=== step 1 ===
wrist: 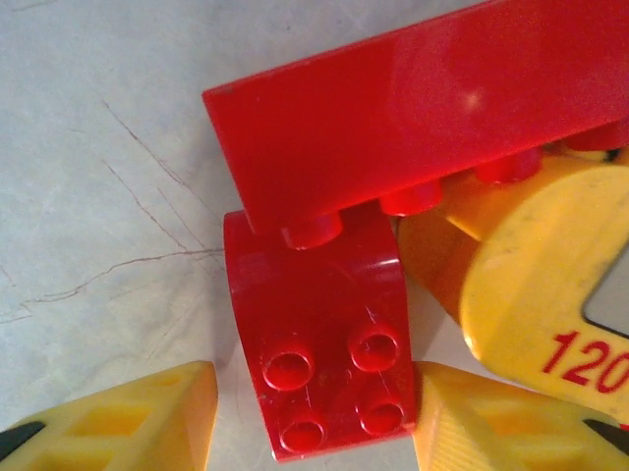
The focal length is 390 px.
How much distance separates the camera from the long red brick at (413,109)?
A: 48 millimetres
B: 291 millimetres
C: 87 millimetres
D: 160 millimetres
A
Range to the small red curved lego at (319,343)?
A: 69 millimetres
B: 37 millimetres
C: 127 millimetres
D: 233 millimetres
A
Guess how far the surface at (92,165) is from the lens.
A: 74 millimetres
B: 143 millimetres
A
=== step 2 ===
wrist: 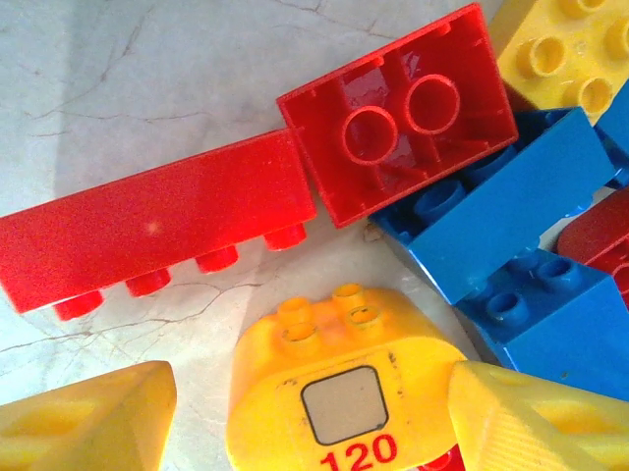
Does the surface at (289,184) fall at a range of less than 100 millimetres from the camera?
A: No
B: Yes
B
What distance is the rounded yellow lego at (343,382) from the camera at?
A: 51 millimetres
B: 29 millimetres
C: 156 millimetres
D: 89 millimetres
D
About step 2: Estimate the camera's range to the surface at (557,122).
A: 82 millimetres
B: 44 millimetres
A
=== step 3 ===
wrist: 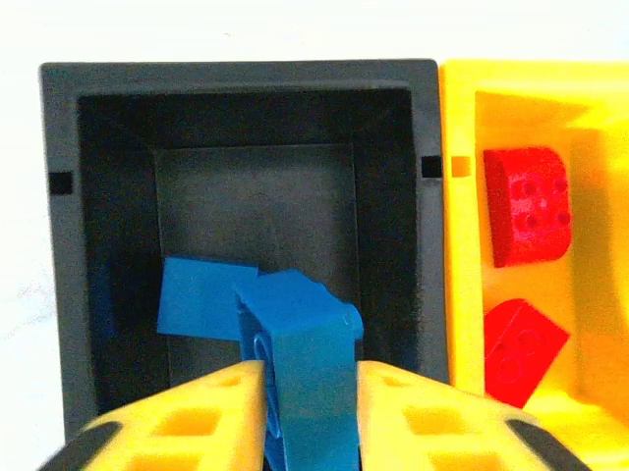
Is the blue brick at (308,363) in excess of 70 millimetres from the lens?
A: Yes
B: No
A
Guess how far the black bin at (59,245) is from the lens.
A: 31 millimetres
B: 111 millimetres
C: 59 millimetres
B
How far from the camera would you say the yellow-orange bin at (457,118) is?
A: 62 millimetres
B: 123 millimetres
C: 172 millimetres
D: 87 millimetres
B
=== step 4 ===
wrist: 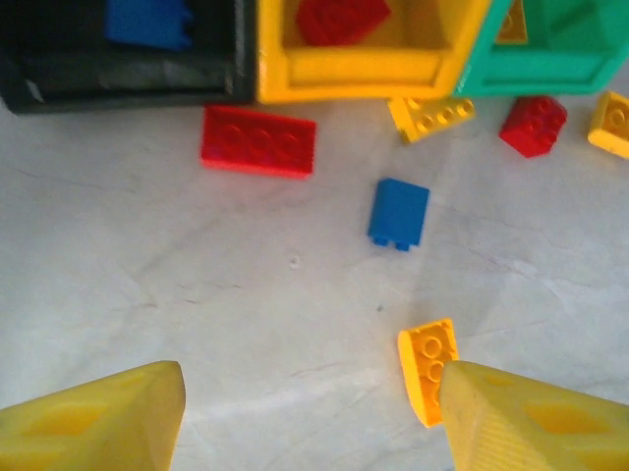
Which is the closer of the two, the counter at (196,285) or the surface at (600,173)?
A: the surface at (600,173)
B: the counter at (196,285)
B
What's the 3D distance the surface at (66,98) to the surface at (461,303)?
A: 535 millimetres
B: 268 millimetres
B
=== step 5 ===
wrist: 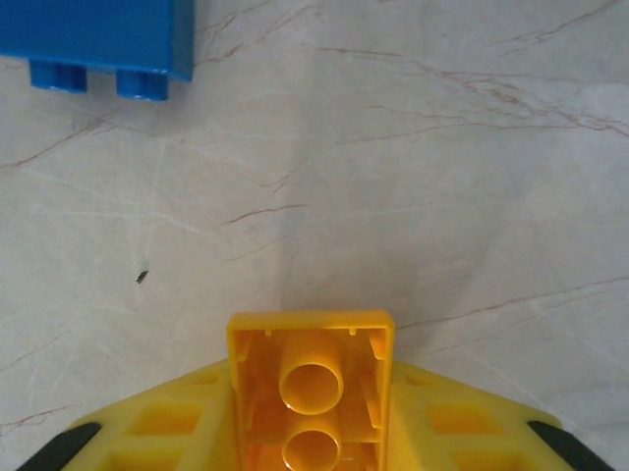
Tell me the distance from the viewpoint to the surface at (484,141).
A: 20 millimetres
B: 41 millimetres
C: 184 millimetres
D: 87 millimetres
D
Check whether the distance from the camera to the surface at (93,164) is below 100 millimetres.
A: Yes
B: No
A
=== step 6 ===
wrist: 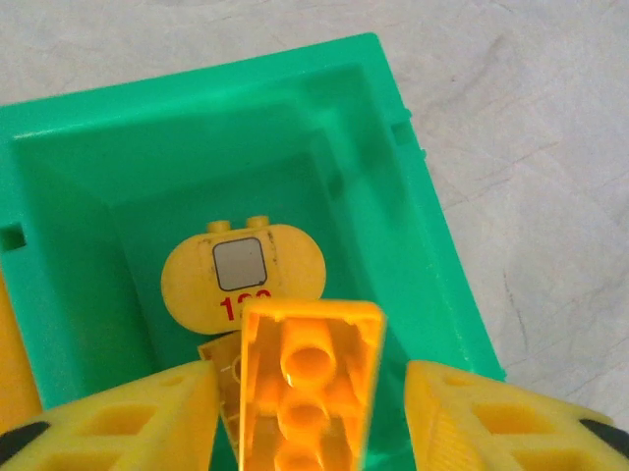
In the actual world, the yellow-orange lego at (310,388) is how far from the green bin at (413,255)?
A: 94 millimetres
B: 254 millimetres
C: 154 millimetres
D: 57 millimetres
D
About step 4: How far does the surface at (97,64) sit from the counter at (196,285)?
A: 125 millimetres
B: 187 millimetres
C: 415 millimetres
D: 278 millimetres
A
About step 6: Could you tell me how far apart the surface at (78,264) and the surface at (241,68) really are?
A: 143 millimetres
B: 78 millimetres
B
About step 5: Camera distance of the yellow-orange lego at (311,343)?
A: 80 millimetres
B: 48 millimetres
A
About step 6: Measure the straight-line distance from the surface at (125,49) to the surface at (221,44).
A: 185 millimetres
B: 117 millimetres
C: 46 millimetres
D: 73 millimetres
C
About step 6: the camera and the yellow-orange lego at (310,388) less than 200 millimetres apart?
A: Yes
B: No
A
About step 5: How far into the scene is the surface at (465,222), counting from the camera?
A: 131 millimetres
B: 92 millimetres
B
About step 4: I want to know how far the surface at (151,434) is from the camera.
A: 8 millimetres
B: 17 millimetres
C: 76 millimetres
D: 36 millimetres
C
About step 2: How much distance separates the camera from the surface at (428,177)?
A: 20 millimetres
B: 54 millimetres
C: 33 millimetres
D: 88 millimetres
D
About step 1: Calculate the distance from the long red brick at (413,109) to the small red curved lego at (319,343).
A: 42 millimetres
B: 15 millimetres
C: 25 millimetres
A
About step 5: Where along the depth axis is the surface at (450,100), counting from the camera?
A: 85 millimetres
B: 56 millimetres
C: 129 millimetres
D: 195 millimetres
A
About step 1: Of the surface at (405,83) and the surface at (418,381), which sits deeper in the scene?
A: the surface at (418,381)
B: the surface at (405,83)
A
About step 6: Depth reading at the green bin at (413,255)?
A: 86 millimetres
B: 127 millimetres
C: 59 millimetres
B
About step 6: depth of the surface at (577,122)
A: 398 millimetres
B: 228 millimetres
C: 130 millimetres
B
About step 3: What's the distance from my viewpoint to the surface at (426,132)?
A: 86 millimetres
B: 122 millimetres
B
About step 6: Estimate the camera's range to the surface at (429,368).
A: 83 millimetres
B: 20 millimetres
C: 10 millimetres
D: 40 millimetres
A
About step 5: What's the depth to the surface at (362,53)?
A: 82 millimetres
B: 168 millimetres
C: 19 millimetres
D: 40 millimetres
A
